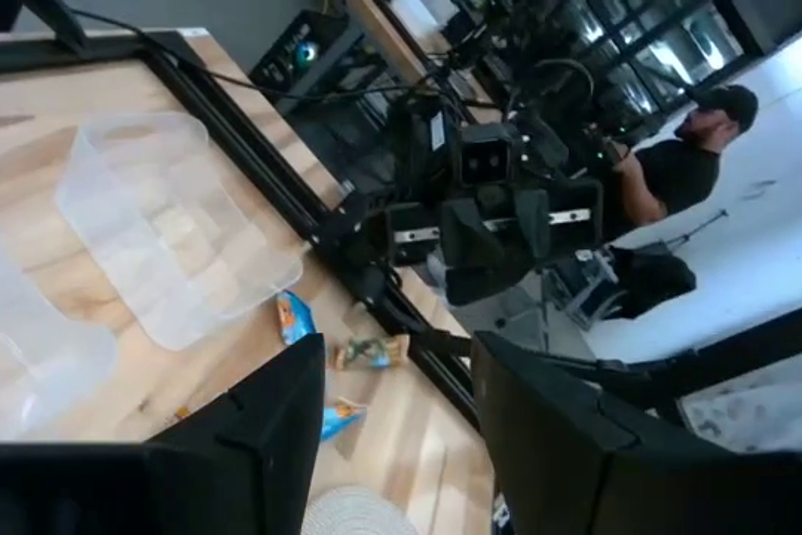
Query: Measure how far the round woven disc located at (349, 511) sits above or below the gripper's centerline in the wrist view.
Result: Shift 31.0 centimeters down to line up.
Query: Suppose you drive the end effector forward by 10 centimeters. Would you still come up short of the round woven disc located at (349, 511)?
Result: yes
